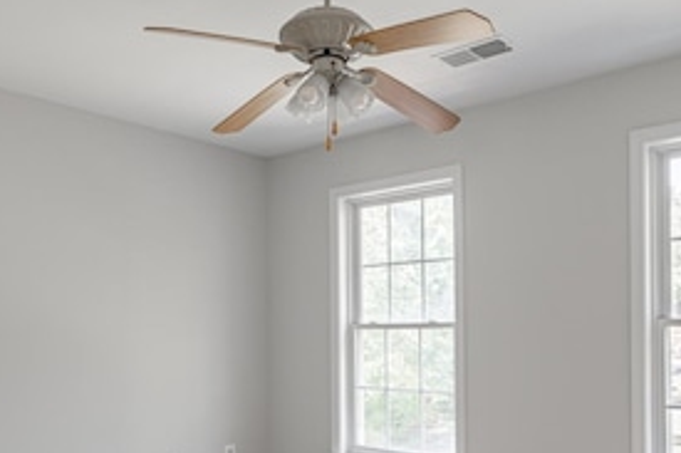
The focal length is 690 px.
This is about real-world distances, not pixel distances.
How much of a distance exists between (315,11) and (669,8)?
1471 mm

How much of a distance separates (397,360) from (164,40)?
227cm

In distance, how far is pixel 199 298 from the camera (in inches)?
177

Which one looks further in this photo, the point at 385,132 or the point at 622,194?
the point at 385,132

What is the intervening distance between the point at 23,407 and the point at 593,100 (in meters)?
3.28

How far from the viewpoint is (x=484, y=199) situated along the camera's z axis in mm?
3851

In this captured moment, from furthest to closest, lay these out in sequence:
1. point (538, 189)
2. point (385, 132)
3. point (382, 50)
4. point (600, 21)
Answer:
point (385, 132), point (538, 189), point (600, 21), point (382, 50)

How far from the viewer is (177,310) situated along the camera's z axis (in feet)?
14.3

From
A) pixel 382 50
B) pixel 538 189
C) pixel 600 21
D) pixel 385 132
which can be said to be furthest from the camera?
pixel 385 132

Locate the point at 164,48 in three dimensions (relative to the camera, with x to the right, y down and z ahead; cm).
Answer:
(-76, -74, 321)

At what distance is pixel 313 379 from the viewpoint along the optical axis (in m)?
4.57

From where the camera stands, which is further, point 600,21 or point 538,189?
point 538,189

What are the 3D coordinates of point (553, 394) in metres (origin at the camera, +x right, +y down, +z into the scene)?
(1.10, 0.88, 3.44)

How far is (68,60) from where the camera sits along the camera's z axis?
11.1ft

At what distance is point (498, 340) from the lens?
3.68 metres

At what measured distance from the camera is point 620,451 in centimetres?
317

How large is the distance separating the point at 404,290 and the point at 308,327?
2.53ft

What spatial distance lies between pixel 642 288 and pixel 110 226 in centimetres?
288

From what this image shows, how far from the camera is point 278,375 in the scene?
480cm

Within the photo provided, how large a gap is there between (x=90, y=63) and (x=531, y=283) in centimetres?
239

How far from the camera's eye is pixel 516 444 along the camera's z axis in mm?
3539

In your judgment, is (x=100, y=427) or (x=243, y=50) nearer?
(x=243, y=50)

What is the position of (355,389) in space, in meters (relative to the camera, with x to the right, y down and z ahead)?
(0.10, 1.10, 4.47)
